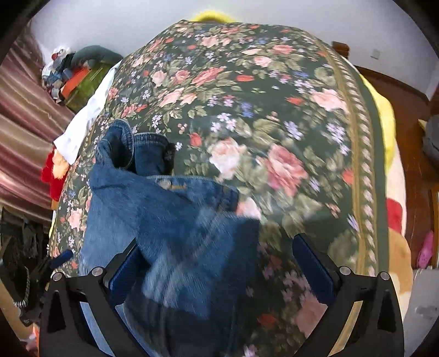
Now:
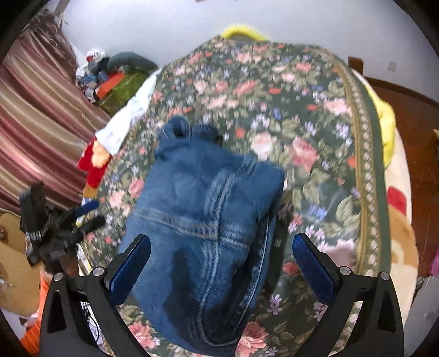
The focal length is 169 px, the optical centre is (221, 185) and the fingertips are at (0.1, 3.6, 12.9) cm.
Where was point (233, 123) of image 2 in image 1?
[187, 126]
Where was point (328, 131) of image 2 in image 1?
[318, 133]
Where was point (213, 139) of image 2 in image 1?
[161, 152]
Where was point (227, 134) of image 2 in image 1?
[180, 143]
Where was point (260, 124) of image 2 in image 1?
[223, 127]
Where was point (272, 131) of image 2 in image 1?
[239, 136]
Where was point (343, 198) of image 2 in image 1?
[338, 233]
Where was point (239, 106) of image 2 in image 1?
[196, 101]
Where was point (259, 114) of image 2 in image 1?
[223, 112]
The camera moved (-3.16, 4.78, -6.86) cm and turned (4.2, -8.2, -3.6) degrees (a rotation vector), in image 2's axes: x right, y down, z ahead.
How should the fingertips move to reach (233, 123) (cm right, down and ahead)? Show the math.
Match in image 1: (187, 126)
Lens distortion: too large to triangulate
Depth by eye ≈ 29.5 cm
Right of the camera ≈ 2.3 cm
Down from the camera ≈ -11.4 cm
From the fingertips = (right, down, depth) − fingertips = (2.3, -11.4, 29.5) − (0.1, 3.6, 12.9) = (2.2, -15.0, 16.6) cm
If I closed now, would that point be between the fingertips? no
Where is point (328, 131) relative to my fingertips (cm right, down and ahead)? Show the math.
Match in image 1: (318, 133)
Lens distortion: too large to triangulate
Depth by eye ≈ 23.5 cm
Right of the camera ≈ 18.4 cm
Down from the camera ≈ -9.2 cm
From the fingertips = (right, down, depth) − fingertips = (18.4, -9.2, 23.5) − (0.1, 3.6, 12.9) = (18.3, -12.8, 10.6) cm
If I closed now, would that point be between the fingertips? no
